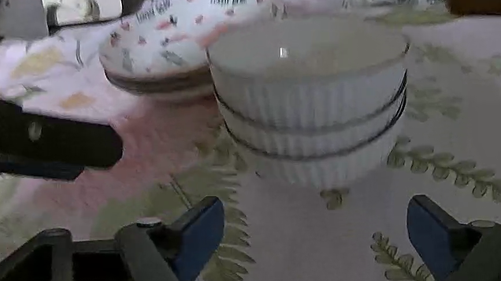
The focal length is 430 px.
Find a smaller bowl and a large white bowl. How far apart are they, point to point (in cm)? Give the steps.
Smaller bowl: at (279, 141), depth ≈ 22.1 cm
Large white bowl: at (347, 76), depth ≈ 19.9 cm
Gap across the image ≈ 4.6 cm
Depth gap = 22.1 - 19.9 = 2.2 cm
Distance = sqrt(gap across the image^2 + depth gap^2) = sqrt(4.6^2 + 2.2^2) = 5.1 cm
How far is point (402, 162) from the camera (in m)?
0.292
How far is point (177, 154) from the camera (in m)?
0.329
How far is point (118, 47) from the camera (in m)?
0.423
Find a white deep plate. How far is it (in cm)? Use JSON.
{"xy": [161, 42], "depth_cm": 44.9}
